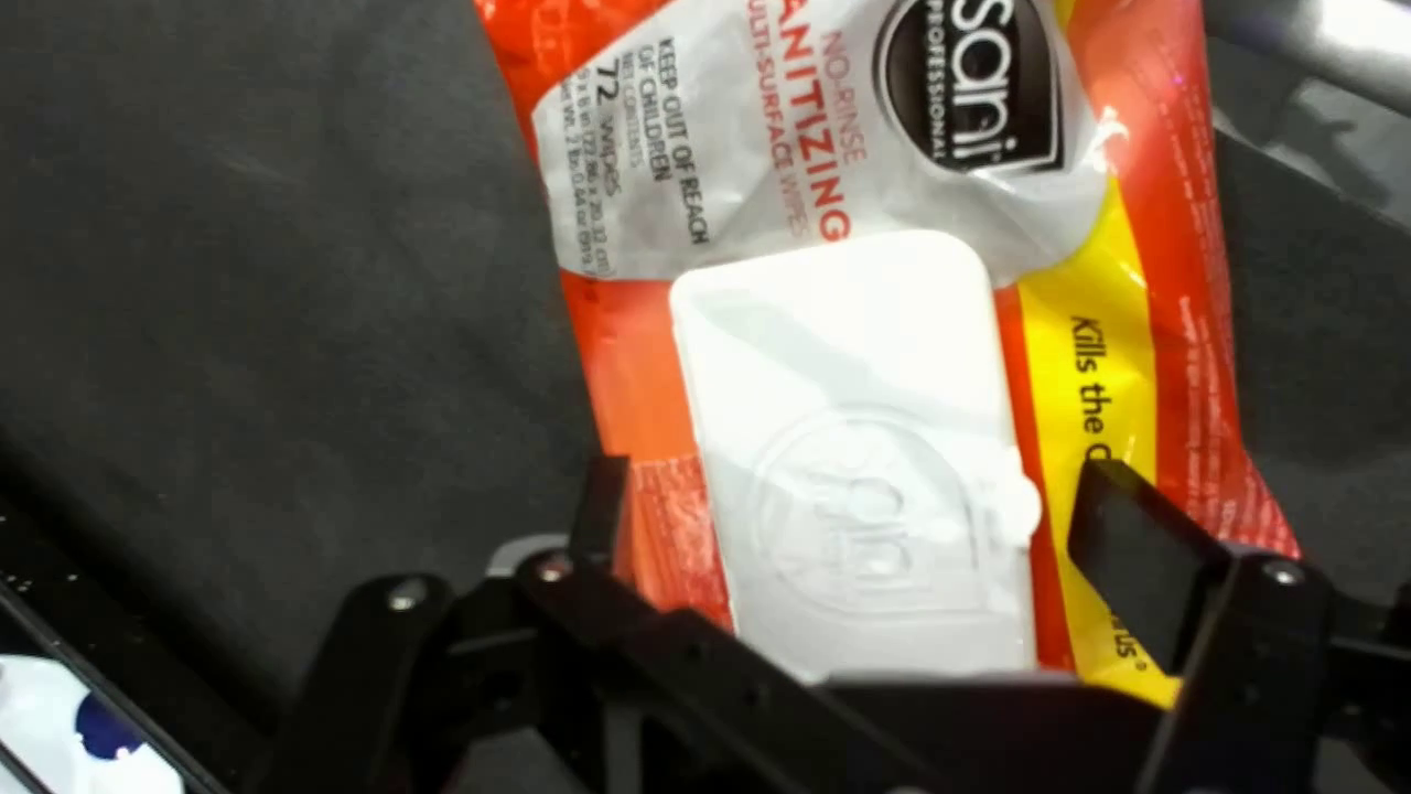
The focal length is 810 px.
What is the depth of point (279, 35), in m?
0.24
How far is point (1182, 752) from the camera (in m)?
0.07
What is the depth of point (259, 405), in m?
0.28
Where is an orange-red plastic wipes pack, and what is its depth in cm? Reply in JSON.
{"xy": [752, 128], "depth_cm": 16.4}
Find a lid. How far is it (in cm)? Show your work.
Position in the image: (874, 497)
Edge pixels: (710, 499), (1014, 439)
Size in pixels = sqrt((1014 - 710)**2 + (499 - 439)**2) = 310 px
True size ~ 6.6 cm
Distance = focal length * true size / size in pixels = 810 * 6.6 / 310 = 17.2 cm
